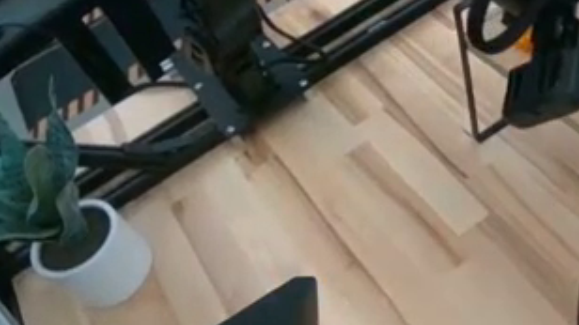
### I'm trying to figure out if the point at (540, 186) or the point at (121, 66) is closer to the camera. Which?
That's the point at (540, 186).

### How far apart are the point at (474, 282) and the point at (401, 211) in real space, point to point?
About 117 millimetres.

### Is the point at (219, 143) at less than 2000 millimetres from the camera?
yes

